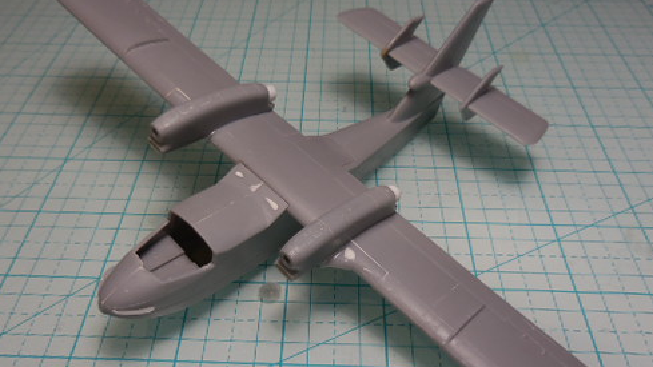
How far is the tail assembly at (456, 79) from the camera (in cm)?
19.7
